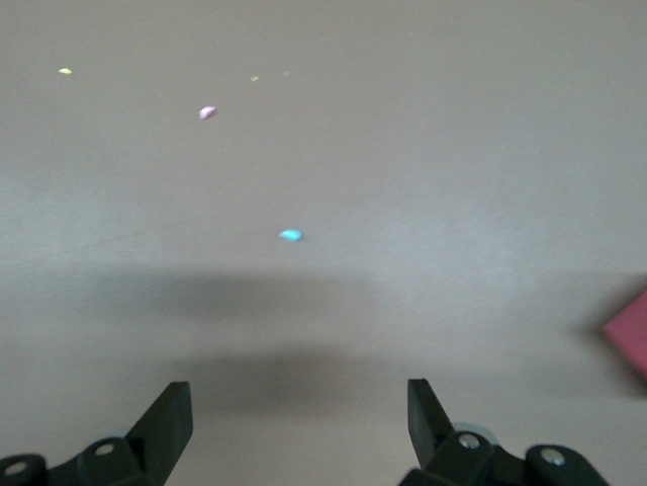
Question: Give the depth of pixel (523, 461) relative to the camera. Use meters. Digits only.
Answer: 0.104

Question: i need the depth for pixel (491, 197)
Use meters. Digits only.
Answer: 0.269

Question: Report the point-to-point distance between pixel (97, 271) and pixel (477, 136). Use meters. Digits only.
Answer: 0.284

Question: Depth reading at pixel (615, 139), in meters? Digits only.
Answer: 0.270

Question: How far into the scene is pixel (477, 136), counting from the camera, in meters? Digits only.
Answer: 0.273

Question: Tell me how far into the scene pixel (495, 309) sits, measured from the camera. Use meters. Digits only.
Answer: 0.263

